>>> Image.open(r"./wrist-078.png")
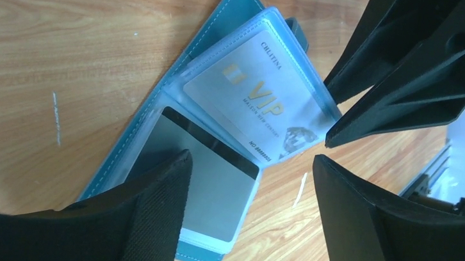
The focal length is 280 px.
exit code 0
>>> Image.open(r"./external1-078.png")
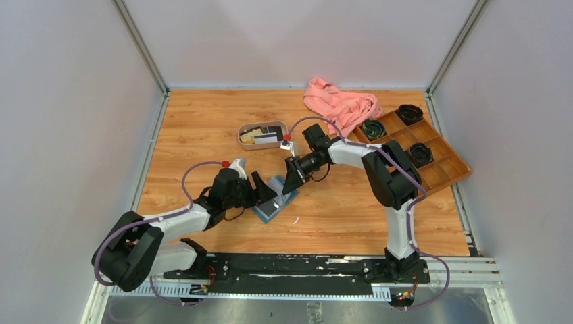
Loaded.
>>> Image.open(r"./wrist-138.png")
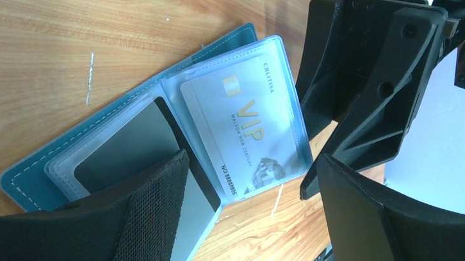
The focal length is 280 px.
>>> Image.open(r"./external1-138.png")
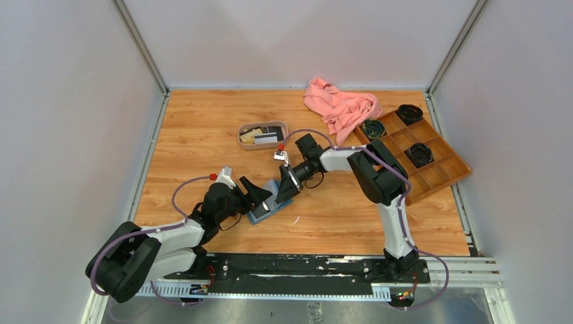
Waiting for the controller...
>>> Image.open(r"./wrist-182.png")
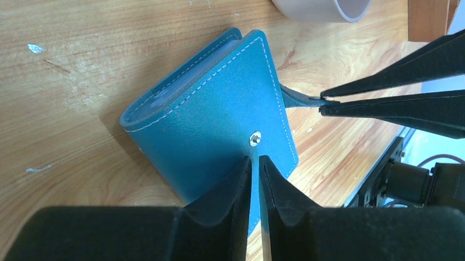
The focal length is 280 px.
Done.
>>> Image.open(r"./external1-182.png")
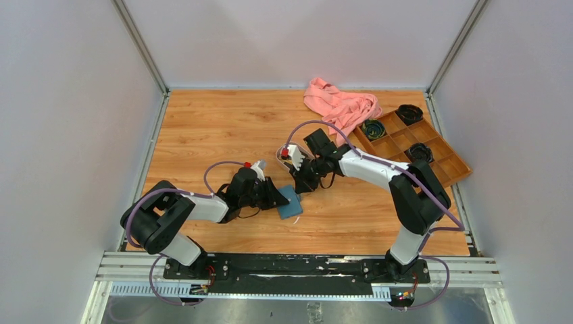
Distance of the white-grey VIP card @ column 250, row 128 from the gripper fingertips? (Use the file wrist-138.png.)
Around 17 mm
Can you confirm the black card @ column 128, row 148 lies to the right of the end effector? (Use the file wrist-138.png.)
No
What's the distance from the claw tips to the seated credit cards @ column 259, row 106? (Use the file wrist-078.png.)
Around 30 mm
